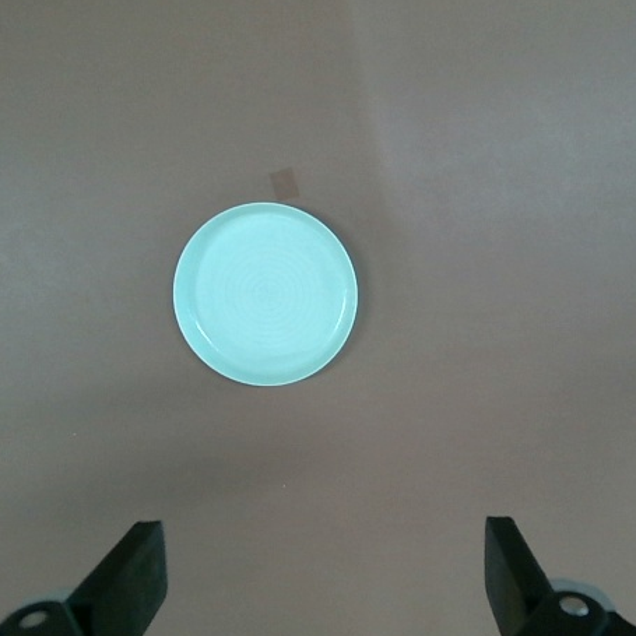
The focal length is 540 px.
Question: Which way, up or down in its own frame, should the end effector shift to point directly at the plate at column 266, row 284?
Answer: Up

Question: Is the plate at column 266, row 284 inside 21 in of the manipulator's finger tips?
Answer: Yes

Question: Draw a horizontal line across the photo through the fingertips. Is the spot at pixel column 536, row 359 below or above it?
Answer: Above

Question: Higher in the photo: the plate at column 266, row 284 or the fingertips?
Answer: The plate at column 266, row 284

